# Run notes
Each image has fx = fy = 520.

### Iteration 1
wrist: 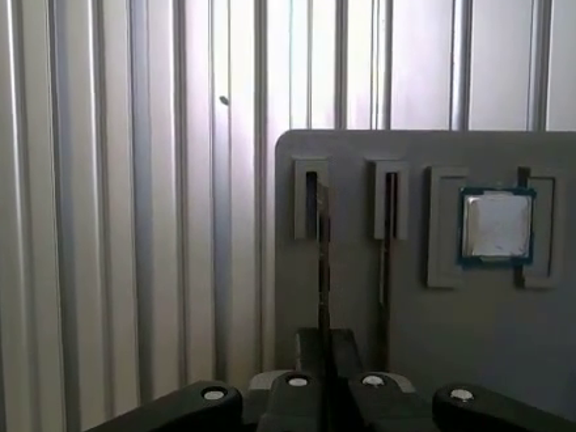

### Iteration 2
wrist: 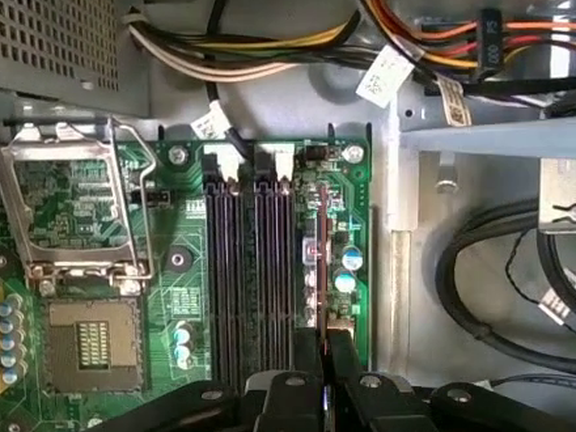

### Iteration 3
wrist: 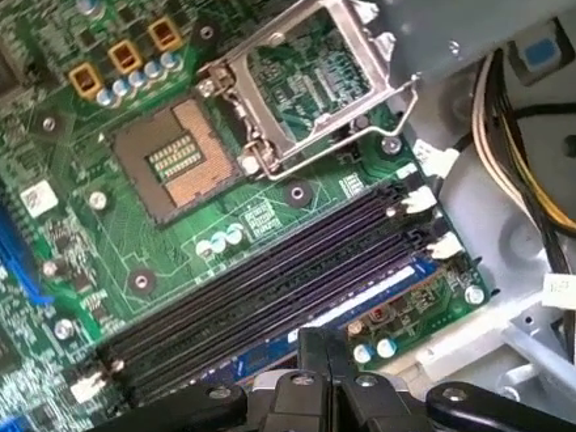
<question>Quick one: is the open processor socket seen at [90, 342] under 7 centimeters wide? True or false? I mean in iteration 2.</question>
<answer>true</answer>
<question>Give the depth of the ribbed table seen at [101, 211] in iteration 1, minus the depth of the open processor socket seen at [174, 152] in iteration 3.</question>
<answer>4.6 centimeters</answer>
